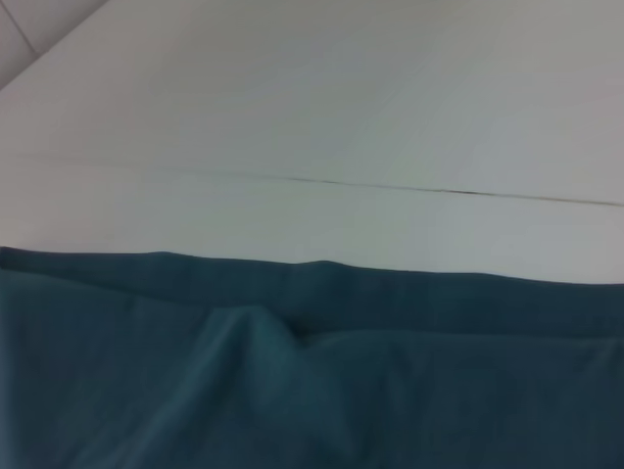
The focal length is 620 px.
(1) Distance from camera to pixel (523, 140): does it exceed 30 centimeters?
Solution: Yep
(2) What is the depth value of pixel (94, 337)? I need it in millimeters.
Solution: 451 millimeters
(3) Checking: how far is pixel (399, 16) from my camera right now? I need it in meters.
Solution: 0.647 meters
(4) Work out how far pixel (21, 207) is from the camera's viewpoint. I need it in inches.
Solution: 24.5 inches
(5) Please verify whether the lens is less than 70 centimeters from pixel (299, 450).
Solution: Yep
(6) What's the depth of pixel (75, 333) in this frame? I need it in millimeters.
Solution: 461 millimeters
